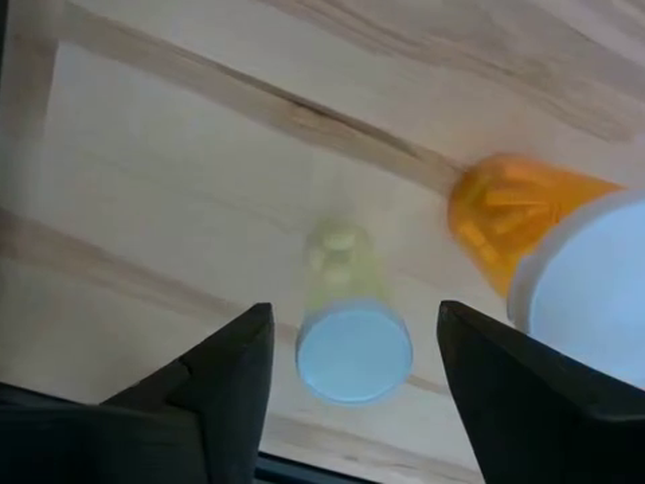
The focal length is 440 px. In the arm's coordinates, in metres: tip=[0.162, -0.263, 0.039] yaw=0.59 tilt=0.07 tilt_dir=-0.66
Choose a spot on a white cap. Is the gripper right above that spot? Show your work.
White cap: pixel (355, 351)
Where the gripper would land: (356, 322)
Offset right in the image ≈ -0.001 m
Offset up in the image ≈ 0.003 m
Image right, in the arm's axes = (cos(yaw), sin(yaw)) = (cos(0.59), sin(0.59)) = (0.831, 0.556)
Image up, in the arm's axes = (-sin(yaw), cos(yaw)) = (-0.556, 0.831)
Move = offset right × image right + offset up × image up = -0.001 × (0.831, 0.556) + 0.003 × (-0.556, 0.831) = (-0.002, 0.002) m
New position = tip + move = (0.162, -0.263) + (-0.002, 0.002) = (0.160, -0.261) m
Distance to move = √((-0.002)² + 0.002²) = 0.003 m
Lined up (within 0.02 m)? 0.003 < 0.02, so yes
